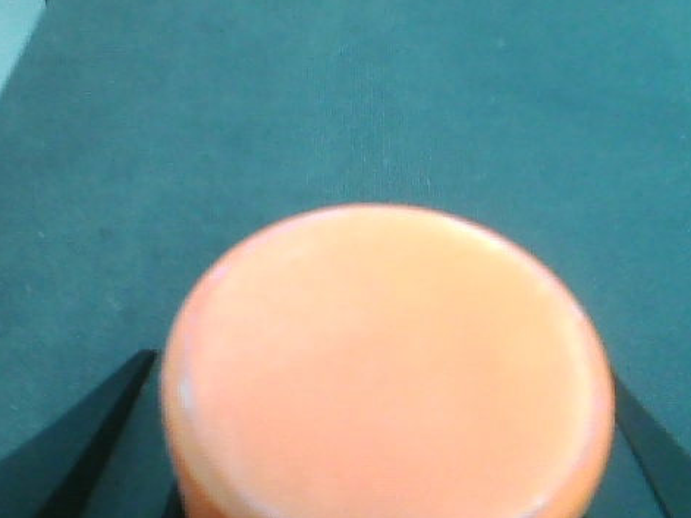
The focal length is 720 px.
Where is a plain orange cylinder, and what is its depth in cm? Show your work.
Position in the image: (386, 373)
Edges: (160, 388), (613, 388)
Size in the image = 613 - 160 = 453 px
Physical size: about 5.2 cm
Depth = focal length * physical size / size in the image = 720 * 5.2 / 453 = 8.3 cm
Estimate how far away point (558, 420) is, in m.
0.079
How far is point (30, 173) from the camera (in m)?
0.546
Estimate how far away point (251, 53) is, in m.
0.638
